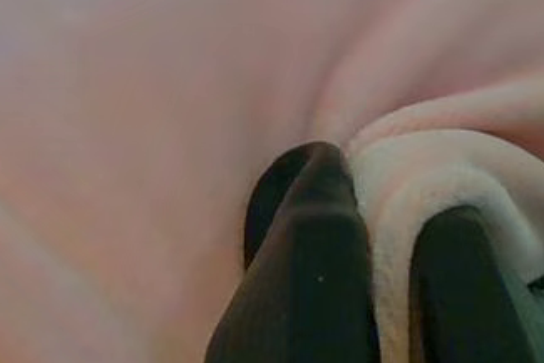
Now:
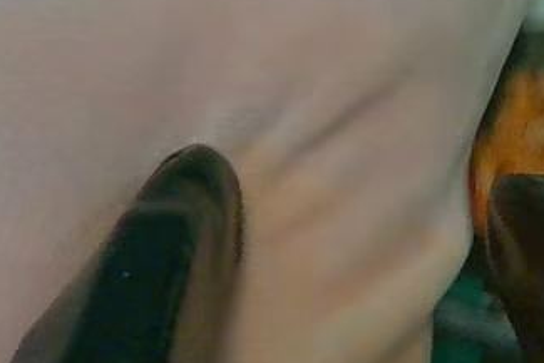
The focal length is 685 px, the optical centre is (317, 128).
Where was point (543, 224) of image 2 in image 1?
on the gripper
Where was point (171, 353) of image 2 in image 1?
on the gripper
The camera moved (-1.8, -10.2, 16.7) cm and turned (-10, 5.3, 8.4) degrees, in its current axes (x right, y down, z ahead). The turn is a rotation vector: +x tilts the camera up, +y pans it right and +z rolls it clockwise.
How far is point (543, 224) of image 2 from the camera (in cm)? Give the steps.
In image 1: it moves with the camera, so can't triangulate
Depth ≈ 8.6 cm
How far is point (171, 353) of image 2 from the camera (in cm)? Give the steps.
In image 1: it moves with the camera, so can't triangulate
Depth ≈ 6.4 cm
